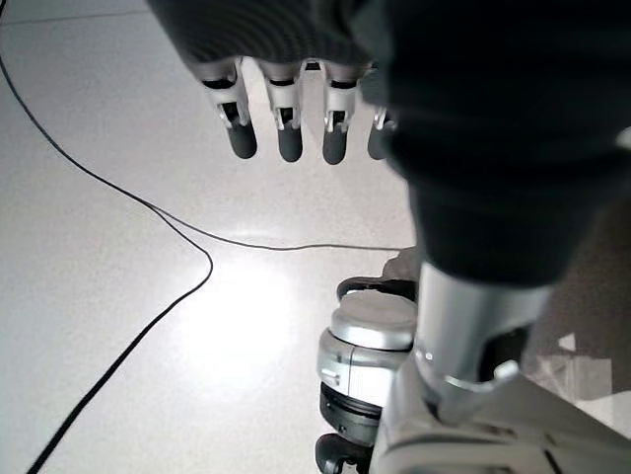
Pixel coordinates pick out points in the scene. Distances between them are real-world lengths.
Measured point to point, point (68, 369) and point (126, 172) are 48.8 centimeters apart.
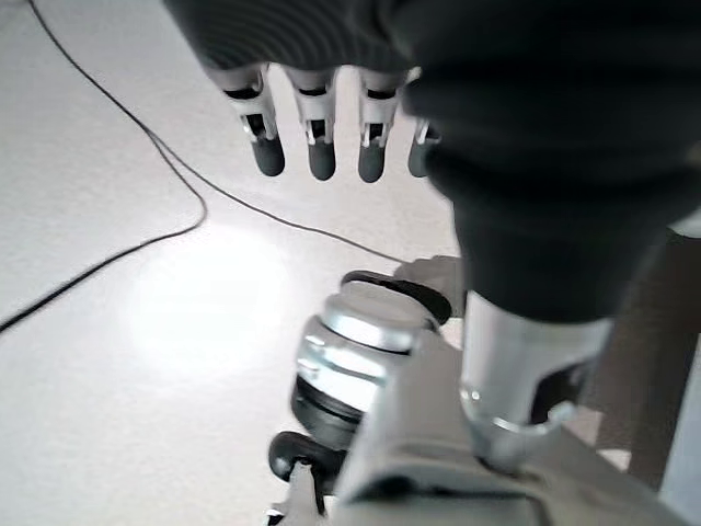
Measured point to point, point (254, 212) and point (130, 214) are 24.3 centimeters apart.
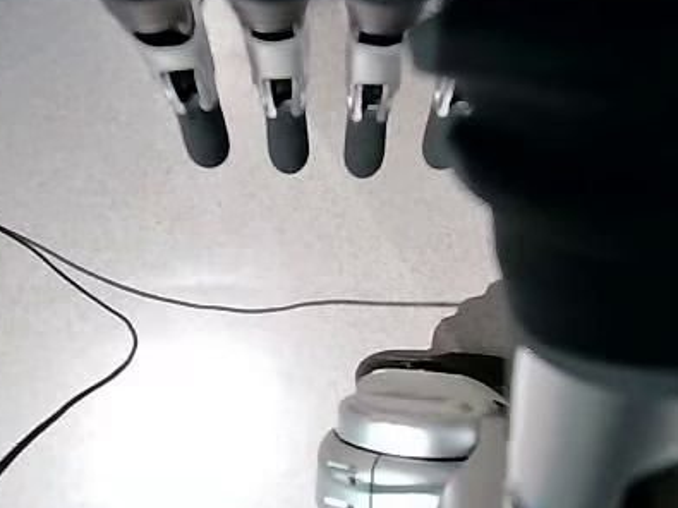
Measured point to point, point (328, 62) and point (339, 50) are 1.9 centimeters apart.
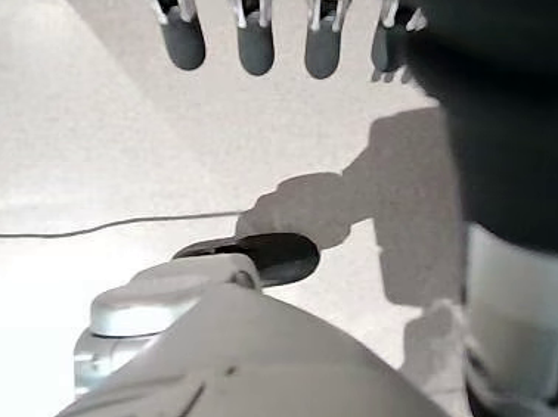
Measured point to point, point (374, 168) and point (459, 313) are 24.2 centimeters apart.
